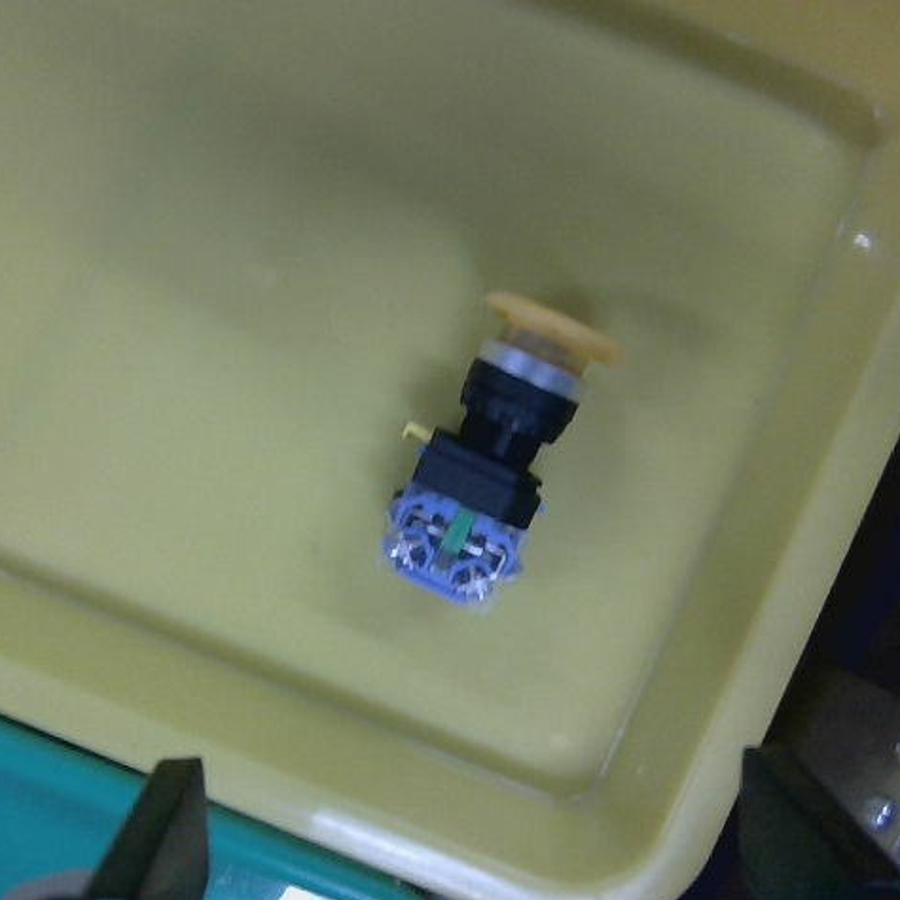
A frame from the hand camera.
Is the shallow yellow plastic tray at pixel (x=143, y=266) less than 200 millimeters from where the fingers end? Answer yes or no.
Answer:
yes
